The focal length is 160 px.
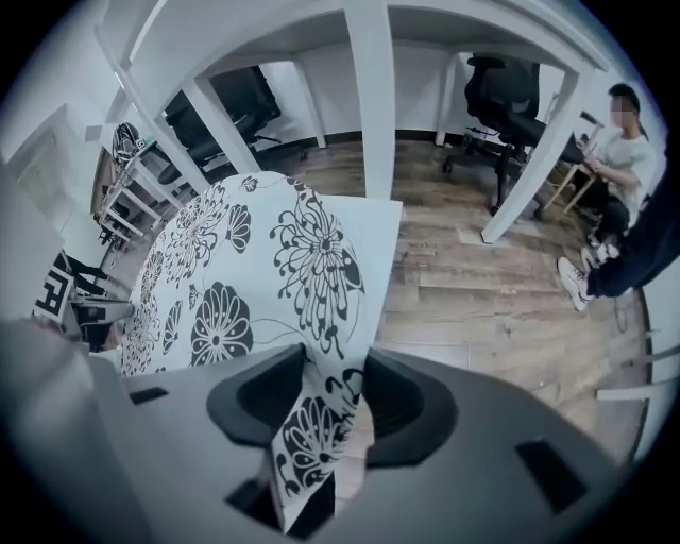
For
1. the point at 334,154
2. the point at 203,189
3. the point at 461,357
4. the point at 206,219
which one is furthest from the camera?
the point at 334,154

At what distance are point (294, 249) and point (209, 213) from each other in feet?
0.441

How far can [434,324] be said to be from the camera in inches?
18.20

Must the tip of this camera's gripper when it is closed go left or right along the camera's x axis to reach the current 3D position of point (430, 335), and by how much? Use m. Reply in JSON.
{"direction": "right", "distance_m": 0.305}

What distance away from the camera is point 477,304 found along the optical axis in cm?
44.8

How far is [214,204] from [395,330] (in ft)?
1.785

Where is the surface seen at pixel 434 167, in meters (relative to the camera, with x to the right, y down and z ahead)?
(0.578, -0.627, 0.779)

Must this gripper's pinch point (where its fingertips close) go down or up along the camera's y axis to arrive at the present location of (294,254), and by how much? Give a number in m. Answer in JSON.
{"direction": "up", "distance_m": 0.066}

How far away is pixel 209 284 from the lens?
128 millimetres

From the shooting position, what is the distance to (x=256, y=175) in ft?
0.492

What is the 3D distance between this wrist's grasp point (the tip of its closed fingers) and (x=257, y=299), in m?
0.065

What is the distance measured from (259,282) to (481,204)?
984 mm

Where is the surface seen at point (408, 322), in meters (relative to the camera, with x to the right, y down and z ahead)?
(0.231, 0.166, 0.487)

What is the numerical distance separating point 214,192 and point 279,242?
0.140m

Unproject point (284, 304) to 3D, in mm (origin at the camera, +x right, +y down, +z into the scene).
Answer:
(-40, 24, 115)

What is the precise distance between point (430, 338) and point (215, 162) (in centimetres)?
220.0

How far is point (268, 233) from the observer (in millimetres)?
130

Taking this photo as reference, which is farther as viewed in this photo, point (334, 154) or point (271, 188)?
point (334, 154)

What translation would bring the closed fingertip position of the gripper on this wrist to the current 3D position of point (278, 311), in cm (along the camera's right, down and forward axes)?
(-3.7, -2.3, 0.7)

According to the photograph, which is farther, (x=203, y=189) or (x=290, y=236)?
(x=203, y=189)

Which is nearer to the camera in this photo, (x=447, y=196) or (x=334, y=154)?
(x=447, y=196)

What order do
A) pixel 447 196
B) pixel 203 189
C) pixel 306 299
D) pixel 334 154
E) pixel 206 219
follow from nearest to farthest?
pixel 306 299 → pixel 206 219 → pixel 203 189 → pixel 447 196 → pixel 334 154

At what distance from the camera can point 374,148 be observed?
0.394 ft

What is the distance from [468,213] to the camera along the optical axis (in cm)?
60.5

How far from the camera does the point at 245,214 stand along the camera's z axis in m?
0.139

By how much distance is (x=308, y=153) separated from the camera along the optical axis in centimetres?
108.3

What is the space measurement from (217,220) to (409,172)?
97.7 centimetres
